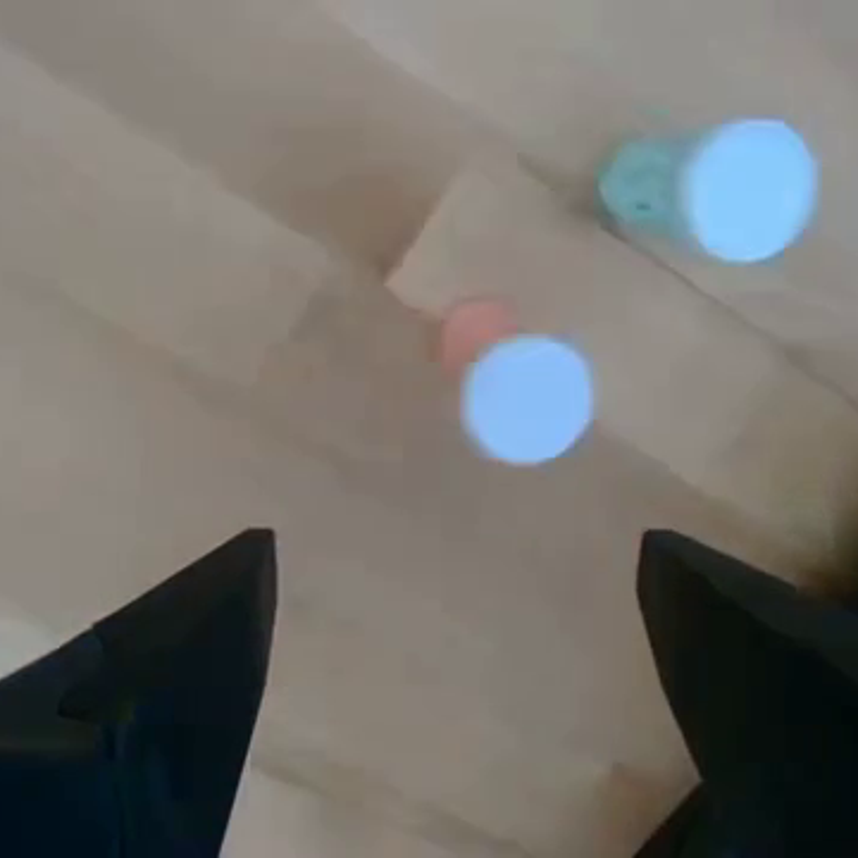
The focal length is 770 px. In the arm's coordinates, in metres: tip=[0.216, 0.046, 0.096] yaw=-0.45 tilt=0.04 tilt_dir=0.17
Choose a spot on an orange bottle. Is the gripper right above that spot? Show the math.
Orange bottle: at (518, 387)
Spot straight below the gripper: (429, 355)
Error right in the image ≈ 0.014 m
Error up in the image ≈ 0.009 m (measured in the arm's xy plane; from this camera angle, the point appears below the landing spot)
Image right, in the arm's axes = (cos(yaw), sin(yaw)) = (cos(-0.45), sin(-0.45)) = (0.900, -0.435)
Image up, in the arm's axes = (-sin(yaw), cos(yaw)) = (0.435, 0.900)
Move = error right × image right + error up × image up = 0.014 × (0.900, -0.435) + 0.009 × (0.435, 0.900) = (0.017, 0.002) m
Target = tip + move = (0.216, 0.046) + (0.017, 0.002) = (0.233, 0.048) m
Length of the move = √(0.017² + 0.002²) = 0.017 m
Lined up (within 0.02 m)? 0.017 < 0.02, so yes
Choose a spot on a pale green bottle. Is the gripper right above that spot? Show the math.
Pale green bottle: at (720, 187)
Spot straight below the gripper: (429, 355)
Error right in the image ≈ 0.048 m
Error up in the image ≈ 0.048 m
Image right, in the arm's axes = (cos(yaw), sin(yaw)) = (cos(-0.45), sin(-0.45)) = (0.900, -0.435)
Image up, in the arm's axes = (-sin(yaw), cos(yaw)) = (0.435, 0.900)
Move = error right × image right + error up × image up = 0.048 × (0.900, -0.435) + 0.048 × (0.435, 0.900) = (0.064, 0.022) m
Target = tip + move = (0.216, 0.046) + (0.064, 0.022) = (0.280, 0.068) m
Length of the move = √(0.064² + 0.022²) = 0.068 m
Lined up (within 0.02 m)? 0.068 ≥ 0.02, so no
